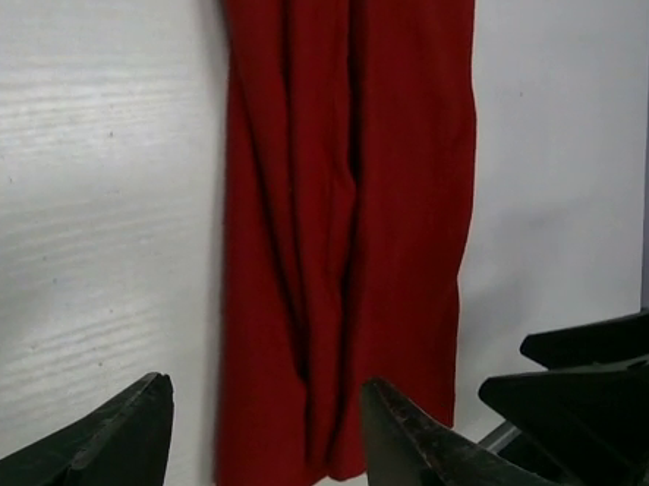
The red cloth seen at (352, 101) lies ahead of the gripper tips, along the gripper axis, by seventeen centimetres.
For the fingers to line up with the red cloth seen at (352, 101), the hand should shift four centimetres to the right.
